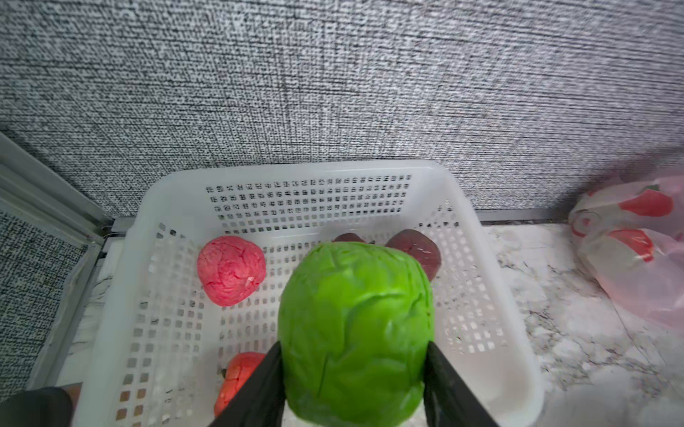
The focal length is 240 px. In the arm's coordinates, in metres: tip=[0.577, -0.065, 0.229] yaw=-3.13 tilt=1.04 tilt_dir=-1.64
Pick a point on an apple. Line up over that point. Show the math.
Apple: at (355, 333)
Going straight down, the gripper lands at: (350, 352)
Gap right in the picture ≈ -0.003 m
Gap up in the picture ≈ 0.003 m
Picture right, in the arm's axes = (cos(yaw), sin(yaw)) = (cos(-3.13), sin(-3.13)) = (-1.000, -0.012)
Picture up, in the arm's axes = (-sin(yaw), cos(yaw)) = (0.012, -1.000)
Move = gap right · picture right + gap up · picture up = -0.003 · (-1.000, -0.012) + 0.003 · (0.012, -1.000) = (0.003, -0.003) m
Goal = tip + move = (0.577, -0.065) + (0.003, -0.003) = (0.580, -0.068) m
Length of the move = √(0.003² + (-0.003)²) = 0.004 m
Lined up to begin with (within 0.02 m)? 0.004 < 0.02, so yes
